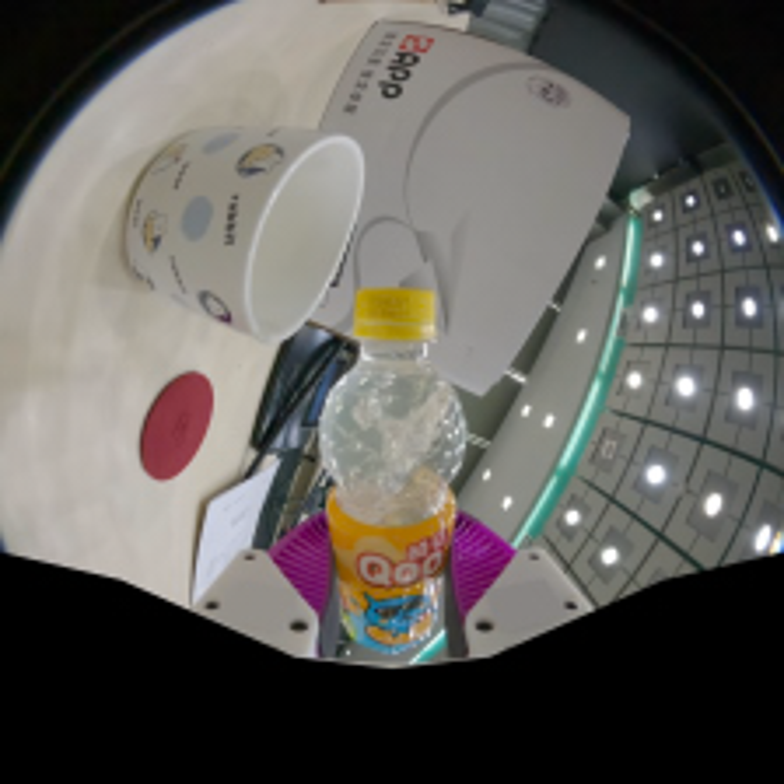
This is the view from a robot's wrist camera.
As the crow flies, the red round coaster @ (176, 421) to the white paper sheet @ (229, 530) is 9.7 in.
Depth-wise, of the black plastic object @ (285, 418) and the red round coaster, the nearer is the red round coaster.
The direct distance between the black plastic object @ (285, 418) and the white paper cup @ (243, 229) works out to 12.6 in.
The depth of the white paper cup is 2.7 in.
